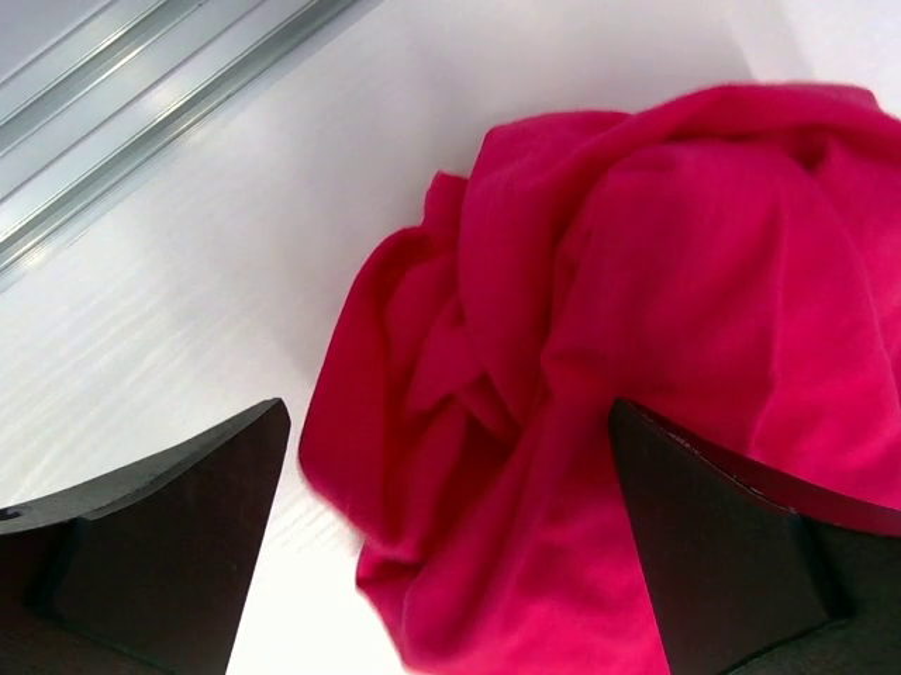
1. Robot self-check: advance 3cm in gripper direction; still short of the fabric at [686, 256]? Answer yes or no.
no
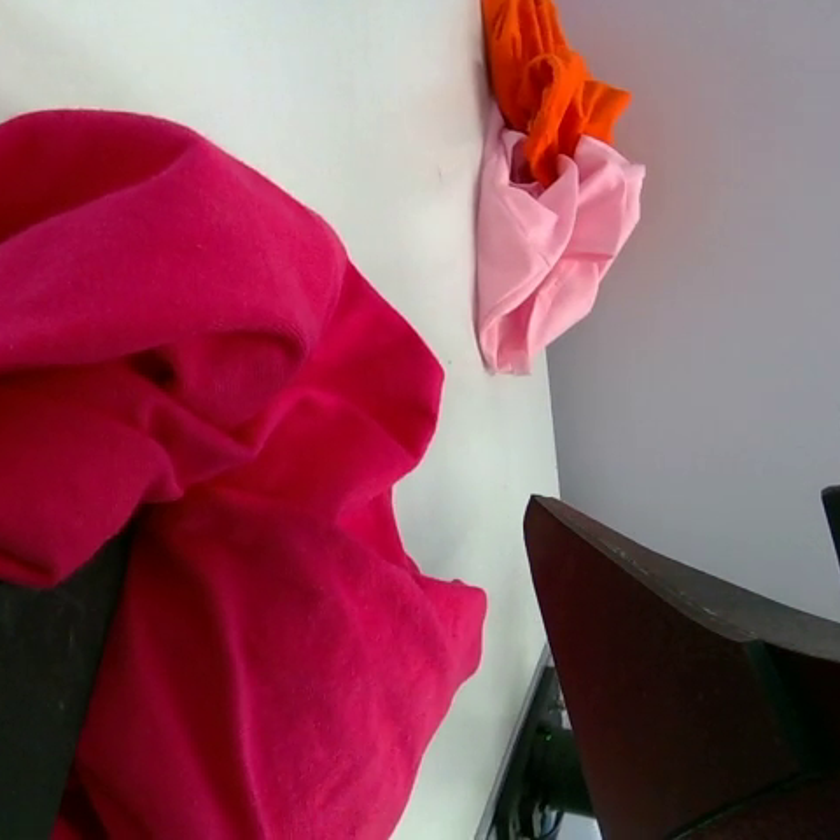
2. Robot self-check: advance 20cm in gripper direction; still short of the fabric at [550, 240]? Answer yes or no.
yes
